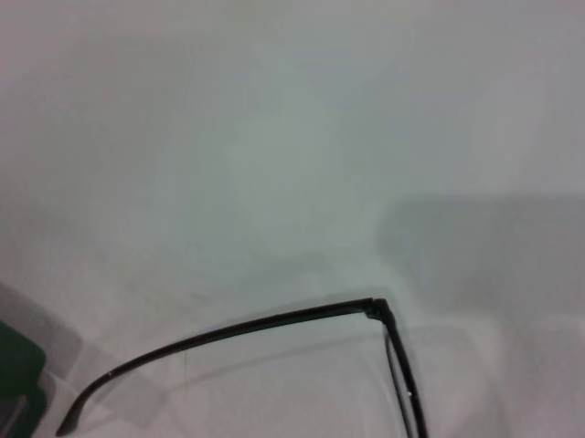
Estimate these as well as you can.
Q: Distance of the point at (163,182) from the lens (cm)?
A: About 29.1 centimetres
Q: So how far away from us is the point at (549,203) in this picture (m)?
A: About 0.268 metres
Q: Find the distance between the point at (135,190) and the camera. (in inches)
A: About 11.5 inches
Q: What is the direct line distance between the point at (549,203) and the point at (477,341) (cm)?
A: About 7.8 centimetres
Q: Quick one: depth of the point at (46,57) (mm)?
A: About 331 millimetres
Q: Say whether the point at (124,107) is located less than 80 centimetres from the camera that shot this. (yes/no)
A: Yes
